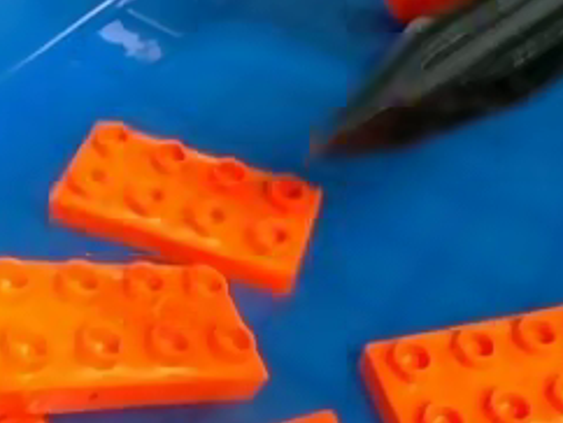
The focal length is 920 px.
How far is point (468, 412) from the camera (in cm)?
18.5
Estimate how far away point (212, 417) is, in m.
0.19
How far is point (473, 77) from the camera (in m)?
0.17
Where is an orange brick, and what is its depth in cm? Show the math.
Pixel: (168, 201)
Edge pixels: (70, 167), (305, 242)
Apparent span = √((305 − 70)² + (242 − 167)²) = 247 px
Physical span ≈ 5.9 cm
Distance from the camera = focal length × physical span ÷ apparent span = 920 × 5.9 ÷ 247 = 22.0 cm
